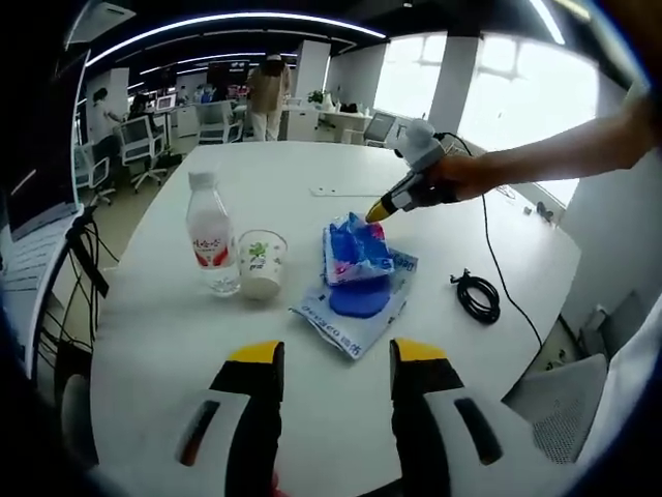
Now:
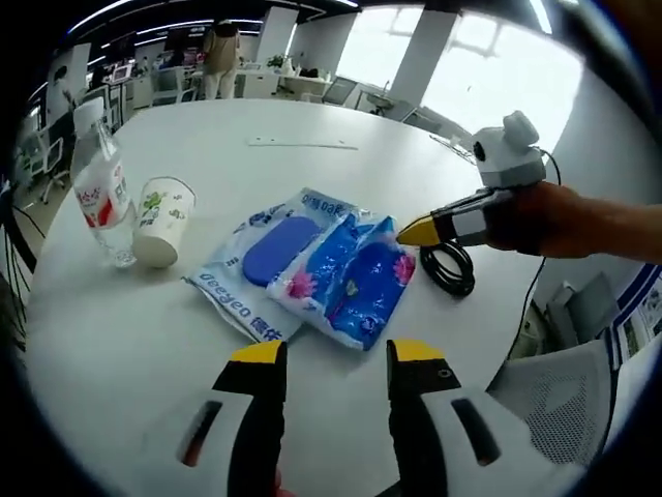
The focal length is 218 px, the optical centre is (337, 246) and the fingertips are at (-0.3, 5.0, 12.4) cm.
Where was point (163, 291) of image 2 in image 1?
[267, 317]
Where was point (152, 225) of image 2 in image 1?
[262, 269]
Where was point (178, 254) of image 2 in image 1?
[279, 290]
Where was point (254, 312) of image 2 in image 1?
[342, 332]
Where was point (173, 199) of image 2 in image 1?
[273, 249]
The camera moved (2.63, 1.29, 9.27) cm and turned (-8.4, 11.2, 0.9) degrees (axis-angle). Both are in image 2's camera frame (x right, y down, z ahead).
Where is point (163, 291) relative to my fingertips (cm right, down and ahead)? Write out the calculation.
Match in image 1: (267, 317)
Lens distortion: too large to triangulate
Depth by eye: about 15.8 cm
Right of the camera: about -16.8 cm
Down from the camera: about 4.3 cm
From the fingertips = (right, down, depth) - fingertips = (-16.8, 4.3, 15.8) - (-0.3, 5.0, 12.4) = (-16.5, -0.7, 3.4) cm
Between the fingers? no
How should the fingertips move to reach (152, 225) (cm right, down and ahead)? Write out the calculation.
Match in image 1: (262, 269)
Lens distortion: too large to triangulate
Depth by eye: about 14.3 cm
Right of the camera: about -16.6 cm
Down from the camera: about -1.9 cm
From the fingertips = (right, down, depth) - fingertips = (-16.6, -1.9, 14.3) - (-0.3, 5.0, 12.4) = (-16.3, -6.9, 1.9) cm
Between the fingers? no
